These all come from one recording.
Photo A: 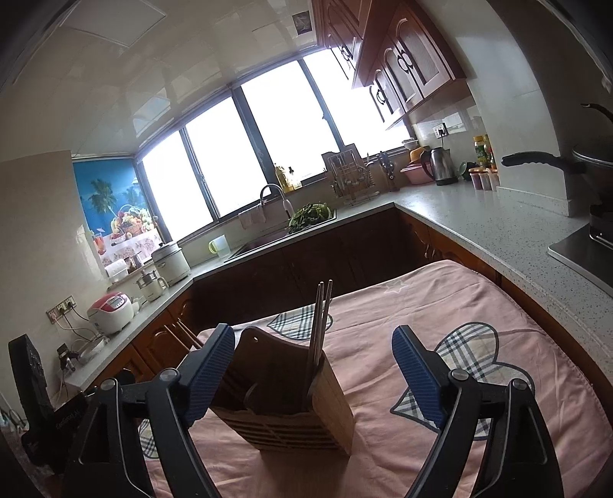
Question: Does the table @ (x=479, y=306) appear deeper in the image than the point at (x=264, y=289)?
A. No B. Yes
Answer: A

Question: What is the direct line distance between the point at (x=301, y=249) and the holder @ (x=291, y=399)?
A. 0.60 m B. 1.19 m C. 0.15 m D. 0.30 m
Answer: B

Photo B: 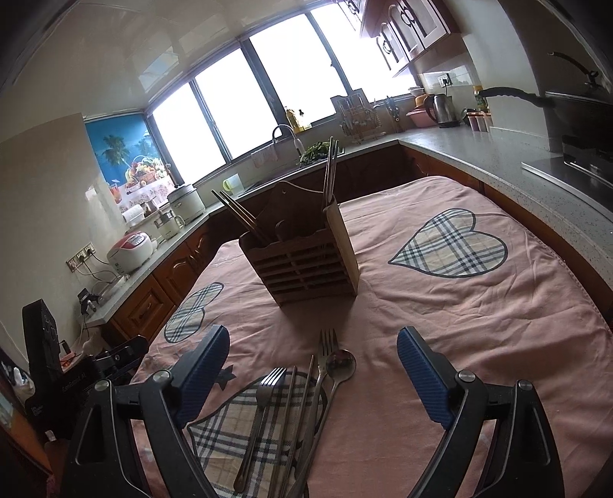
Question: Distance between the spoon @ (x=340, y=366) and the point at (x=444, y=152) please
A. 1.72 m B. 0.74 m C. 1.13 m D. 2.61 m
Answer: B

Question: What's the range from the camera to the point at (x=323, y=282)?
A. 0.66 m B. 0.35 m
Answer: B

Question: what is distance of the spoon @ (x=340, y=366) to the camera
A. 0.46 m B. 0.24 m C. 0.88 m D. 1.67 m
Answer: B

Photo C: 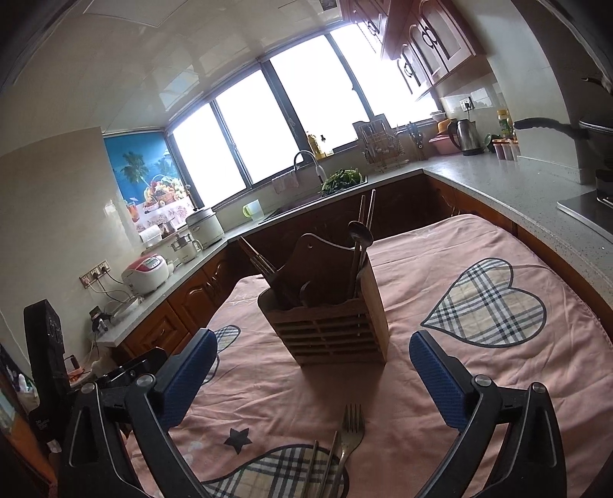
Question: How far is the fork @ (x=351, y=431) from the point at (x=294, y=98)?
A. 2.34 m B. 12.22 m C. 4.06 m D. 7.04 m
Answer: A

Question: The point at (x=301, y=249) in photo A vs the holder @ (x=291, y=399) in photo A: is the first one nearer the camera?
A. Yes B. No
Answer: B

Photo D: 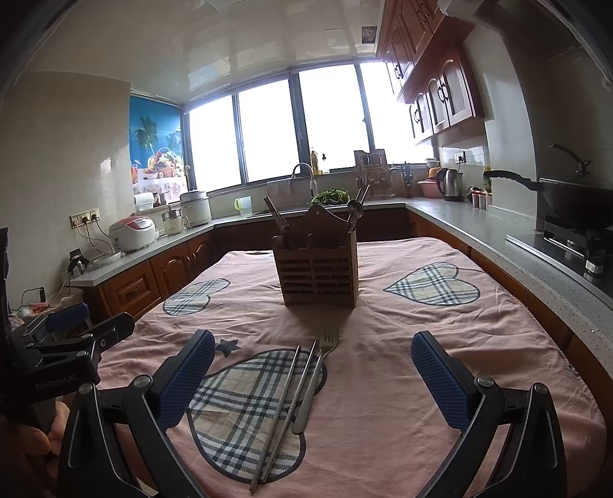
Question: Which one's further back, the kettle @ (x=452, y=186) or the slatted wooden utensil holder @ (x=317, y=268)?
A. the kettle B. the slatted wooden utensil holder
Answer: A

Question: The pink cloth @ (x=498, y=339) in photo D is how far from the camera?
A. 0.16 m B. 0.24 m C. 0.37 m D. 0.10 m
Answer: B

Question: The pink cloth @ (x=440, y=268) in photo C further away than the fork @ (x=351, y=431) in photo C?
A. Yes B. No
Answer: A

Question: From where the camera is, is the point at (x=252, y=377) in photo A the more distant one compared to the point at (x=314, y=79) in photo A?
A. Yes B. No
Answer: B

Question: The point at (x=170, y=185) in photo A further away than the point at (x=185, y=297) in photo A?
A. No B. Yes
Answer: B

